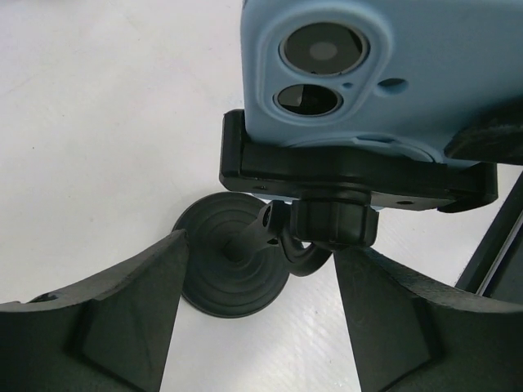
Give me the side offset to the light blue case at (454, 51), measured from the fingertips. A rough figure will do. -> Right by 4 centimetres
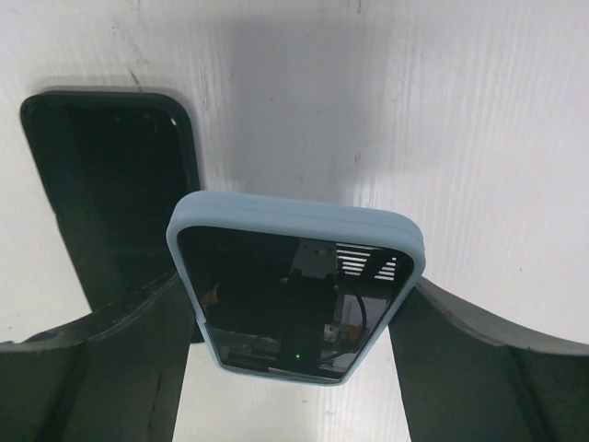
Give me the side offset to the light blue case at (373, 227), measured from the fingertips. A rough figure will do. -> Right by 2 centimetres
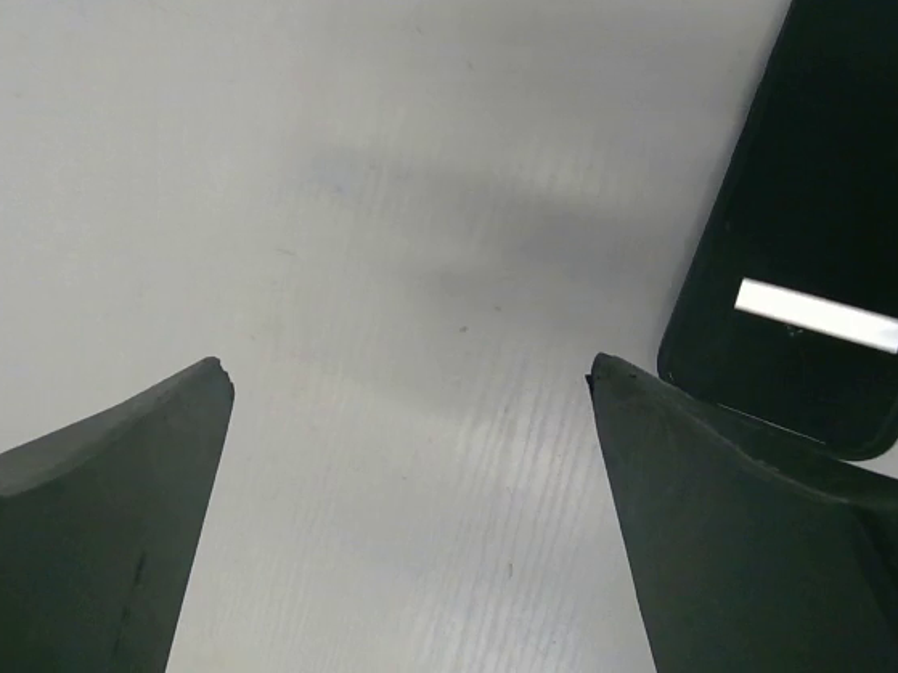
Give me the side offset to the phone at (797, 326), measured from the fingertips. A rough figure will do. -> Right by 13 centimetres
